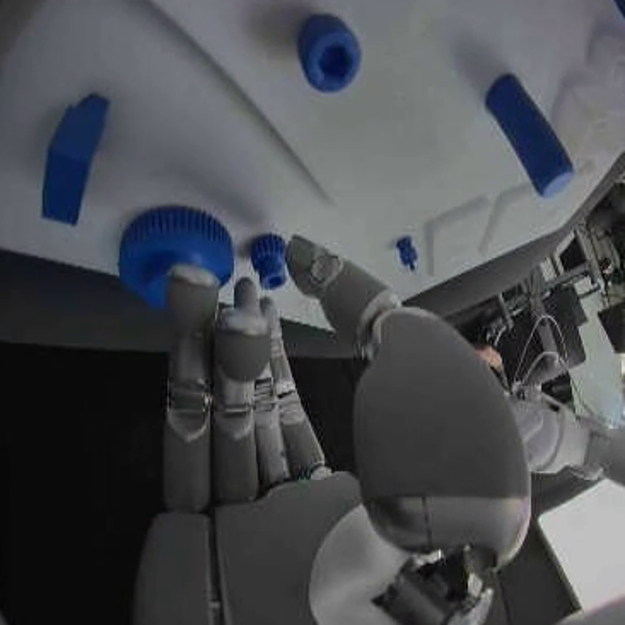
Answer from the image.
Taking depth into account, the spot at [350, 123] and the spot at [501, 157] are 105 mm apart.
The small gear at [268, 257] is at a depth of 123 mm.
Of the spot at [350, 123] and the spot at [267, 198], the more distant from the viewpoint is the spot at [267, 198].
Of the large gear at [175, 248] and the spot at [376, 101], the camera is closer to the spot at [376, 101].
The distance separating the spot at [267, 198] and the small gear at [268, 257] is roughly 26 mm.
